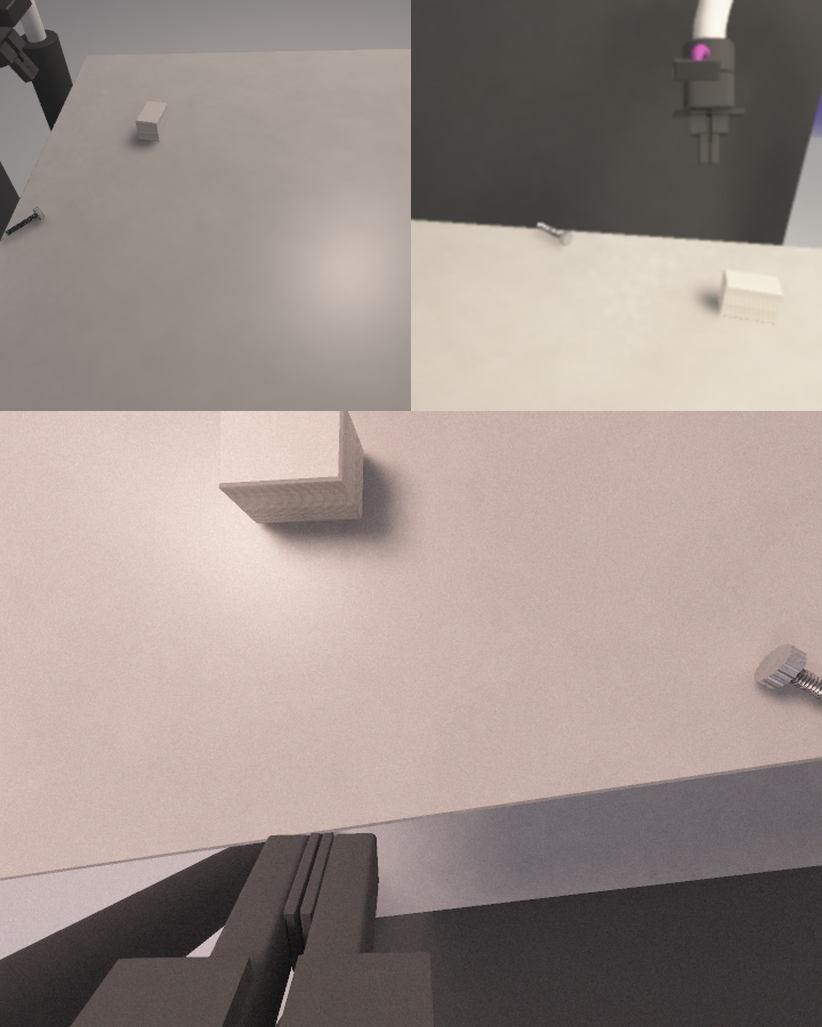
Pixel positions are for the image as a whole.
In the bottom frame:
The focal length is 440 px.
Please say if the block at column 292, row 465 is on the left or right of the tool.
Left

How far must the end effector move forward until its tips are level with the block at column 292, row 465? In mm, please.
134 mm

